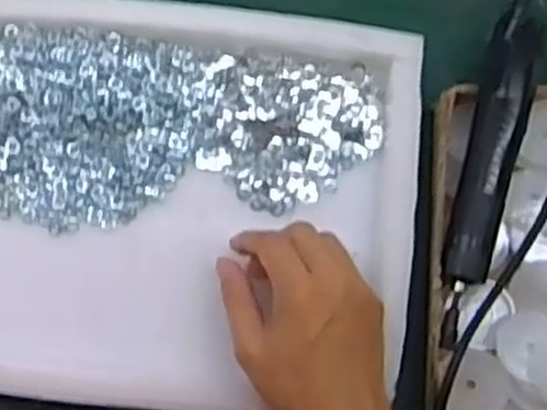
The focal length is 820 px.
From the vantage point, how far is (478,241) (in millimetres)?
586

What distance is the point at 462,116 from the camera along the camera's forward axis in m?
0.61

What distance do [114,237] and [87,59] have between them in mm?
135

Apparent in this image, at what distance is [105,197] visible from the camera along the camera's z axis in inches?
23.37

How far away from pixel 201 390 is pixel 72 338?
10.1 cm

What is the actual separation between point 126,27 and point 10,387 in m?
0.28

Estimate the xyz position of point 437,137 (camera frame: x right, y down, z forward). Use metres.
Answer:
(0.118, -0.049, 0.615)

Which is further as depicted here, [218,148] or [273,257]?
[218,148]

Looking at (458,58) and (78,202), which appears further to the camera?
(458,58)

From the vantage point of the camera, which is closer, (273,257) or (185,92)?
(273,257)

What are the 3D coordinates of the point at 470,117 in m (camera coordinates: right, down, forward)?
(0.141, -0.063, 0.611)

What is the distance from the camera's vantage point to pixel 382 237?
593 mm

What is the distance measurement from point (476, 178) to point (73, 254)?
293 millimetres

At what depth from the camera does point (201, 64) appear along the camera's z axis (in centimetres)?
61.6

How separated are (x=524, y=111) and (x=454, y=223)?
92mm

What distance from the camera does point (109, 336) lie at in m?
0.58

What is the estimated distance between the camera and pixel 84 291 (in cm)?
58.8

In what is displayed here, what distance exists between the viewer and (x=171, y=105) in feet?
2.00

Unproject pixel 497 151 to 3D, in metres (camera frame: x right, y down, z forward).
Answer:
(0.155, -0.037, 0.594)

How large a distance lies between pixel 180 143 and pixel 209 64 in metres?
0.06

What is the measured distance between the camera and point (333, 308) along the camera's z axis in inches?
20.13
